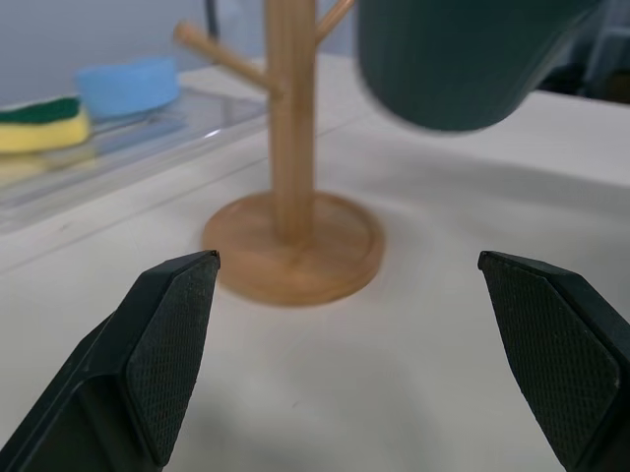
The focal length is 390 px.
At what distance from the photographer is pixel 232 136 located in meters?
0.45

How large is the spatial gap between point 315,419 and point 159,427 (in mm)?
120

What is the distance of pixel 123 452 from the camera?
6.1 centimetres

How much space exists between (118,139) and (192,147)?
0.08 metres

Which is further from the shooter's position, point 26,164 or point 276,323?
point 26,164

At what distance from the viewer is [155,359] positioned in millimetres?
65

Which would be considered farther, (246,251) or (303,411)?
(246,251)

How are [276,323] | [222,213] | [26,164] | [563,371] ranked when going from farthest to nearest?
[26,164] → [222,213] → [276,323] → [563,371]

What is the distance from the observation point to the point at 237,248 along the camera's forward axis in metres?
0.26

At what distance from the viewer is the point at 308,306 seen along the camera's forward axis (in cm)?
23.7

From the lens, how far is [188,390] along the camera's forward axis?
0.08m

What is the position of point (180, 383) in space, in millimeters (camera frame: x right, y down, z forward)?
(-26, 28, 74)

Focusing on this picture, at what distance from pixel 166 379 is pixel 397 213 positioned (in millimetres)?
274

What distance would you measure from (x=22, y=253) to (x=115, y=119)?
0.826ft

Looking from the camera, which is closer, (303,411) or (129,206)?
(303,411)

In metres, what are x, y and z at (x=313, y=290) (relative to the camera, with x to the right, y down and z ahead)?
(-0.001, 0.032, 0.235)

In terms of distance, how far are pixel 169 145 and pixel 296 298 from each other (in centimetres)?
26.9

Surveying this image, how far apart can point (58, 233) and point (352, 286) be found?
23.0 centimetres

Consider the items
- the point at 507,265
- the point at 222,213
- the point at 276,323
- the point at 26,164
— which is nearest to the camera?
the point at 507,265

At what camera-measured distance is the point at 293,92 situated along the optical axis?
212 mm

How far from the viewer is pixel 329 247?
26.5cm

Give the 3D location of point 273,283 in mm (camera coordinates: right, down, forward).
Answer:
(-25, 28, 235)

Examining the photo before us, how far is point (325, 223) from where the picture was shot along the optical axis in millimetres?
288
